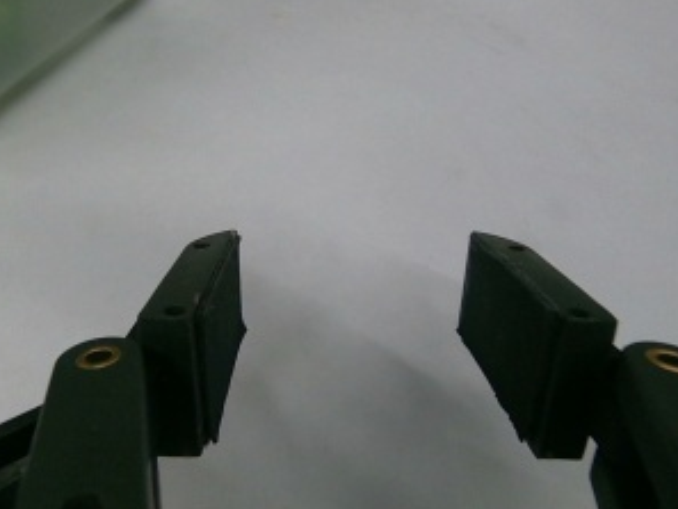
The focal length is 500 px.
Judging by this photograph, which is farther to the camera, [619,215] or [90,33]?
[90,33]

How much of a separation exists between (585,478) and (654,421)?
2.51 inches

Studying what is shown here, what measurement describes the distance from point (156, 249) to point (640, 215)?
148 mm

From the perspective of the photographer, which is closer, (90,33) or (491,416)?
(491,416)

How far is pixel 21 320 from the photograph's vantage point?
113 mm

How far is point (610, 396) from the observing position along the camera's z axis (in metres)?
0.070

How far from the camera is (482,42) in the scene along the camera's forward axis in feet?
0.691

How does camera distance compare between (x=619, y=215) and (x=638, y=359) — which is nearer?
(x=638, y=359)

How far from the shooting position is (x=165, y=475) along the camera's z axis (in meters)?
0.099

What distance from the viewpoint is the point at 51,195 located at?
13.6 cm

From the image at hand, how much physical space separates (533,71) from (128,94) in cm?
15.5

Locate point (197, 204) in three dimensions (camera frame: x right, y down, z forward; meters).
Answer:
(-0.041, -0.015, 0.141)

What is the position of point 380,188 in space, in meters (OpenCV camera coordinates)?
(0.012, -0.020, 0.154)

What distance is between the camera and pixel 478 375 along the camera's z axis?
0.400 feet

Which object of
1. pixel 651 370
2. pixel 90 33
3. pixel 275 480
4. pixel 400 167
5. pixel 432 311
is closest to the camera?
pixel 651 370

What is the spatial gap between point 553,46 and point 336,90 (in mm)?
103

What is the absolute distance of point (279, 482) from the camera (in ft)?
0.332

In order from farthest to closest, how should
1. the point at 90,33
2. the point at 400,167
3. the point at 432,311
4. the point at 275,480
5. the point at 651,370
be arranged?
the point at 90,33 → the point at 400,167 → the point at 432,311 → the point at 275,480 → the point at 651,370

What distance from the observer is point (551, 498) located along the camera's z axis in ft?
0.353

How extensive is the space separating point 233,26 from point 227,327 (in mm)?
152

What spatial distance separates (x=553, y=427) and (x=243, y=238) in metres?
0.090

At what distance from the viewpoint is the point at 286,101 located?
17.3 cm

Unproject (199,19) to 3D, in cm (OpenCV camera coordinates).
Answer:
(-5.6, -9.5, 19.6)
